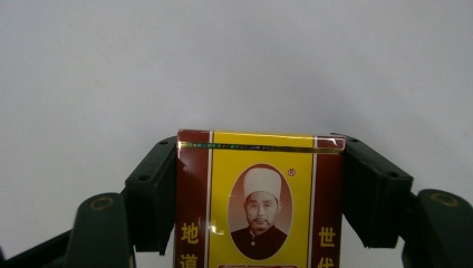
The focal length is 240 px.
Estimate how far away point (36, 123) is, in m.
0.13
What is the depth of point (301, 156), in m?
0.08
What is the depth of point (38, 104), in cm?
12.8
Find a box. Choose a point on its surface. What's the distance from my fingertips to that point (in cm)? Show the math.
Where the fingertips would meet: at (255, 148), depth: about 11.2 cm
Box: at (258, 192), depth: about 8.2 cm
Ahead = object depth - fingertip depth = 8.2 - 11.2 = -3.0 cm
Right of the fingertips: about -0.1 cm
Down from the fingertips: about 1.3 cm
Distance = sqrt(ahead^2 + right^2 + down^2) = sqrt((-3.0)^2 + (-0.1)^2 + 1.3^2) = 3.3 cm
